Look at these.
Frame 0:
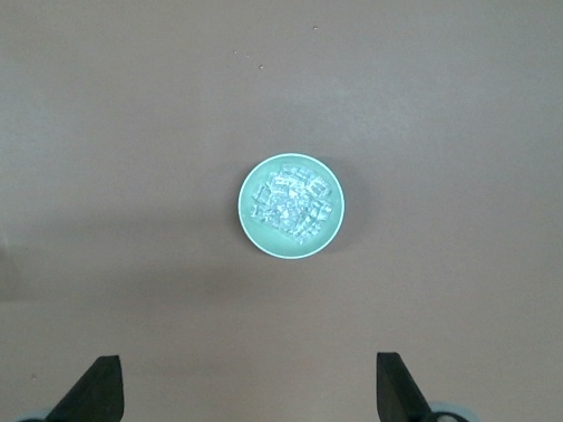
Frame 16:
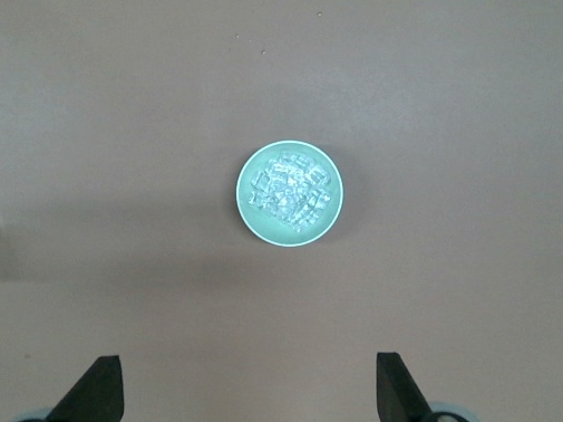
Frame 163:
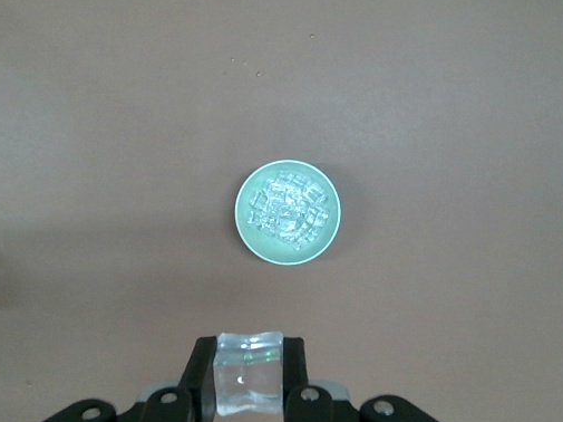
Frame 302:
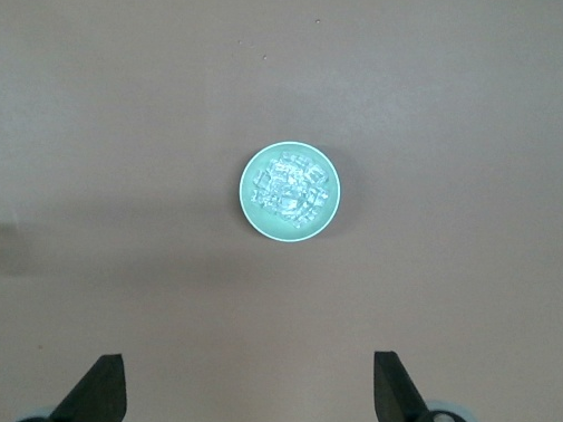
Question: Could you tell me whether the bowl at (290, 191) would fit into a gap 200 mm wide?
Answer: yes

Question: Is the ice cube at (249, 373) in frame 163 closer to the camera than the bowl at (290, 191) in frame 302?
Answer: yes

